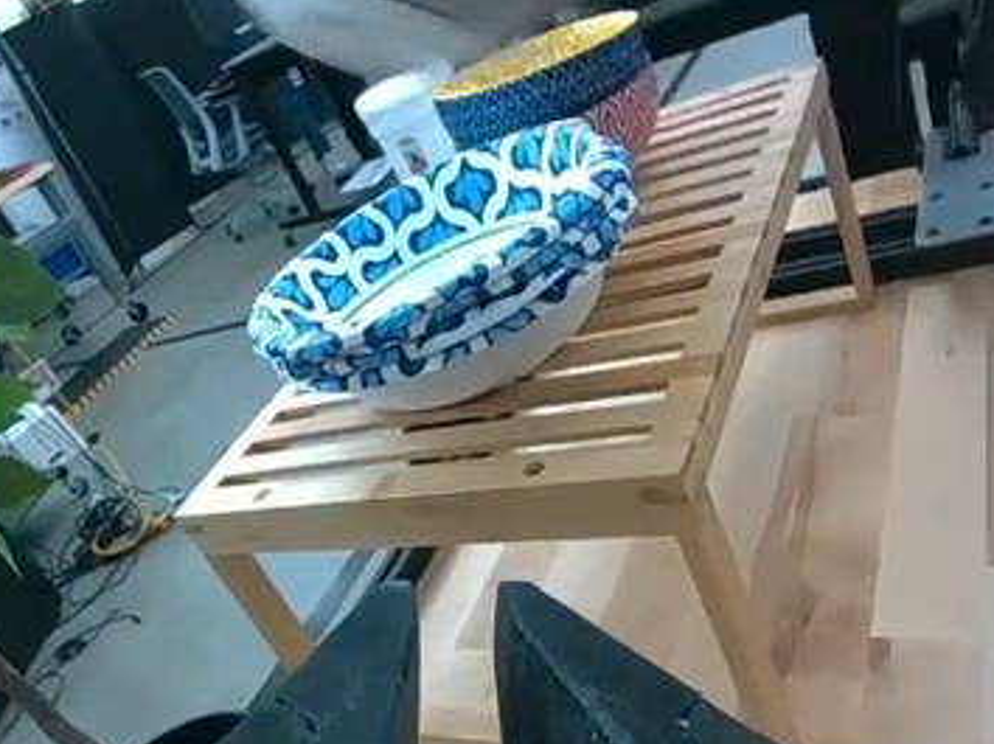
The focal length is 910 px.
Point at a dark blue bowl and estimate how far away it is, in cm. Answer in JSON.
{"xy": [554, 74], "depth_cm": 45.6}
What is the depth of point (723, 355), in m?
0.340
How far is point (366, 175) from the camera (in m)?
4.962
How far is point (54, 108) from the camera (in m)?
5.304
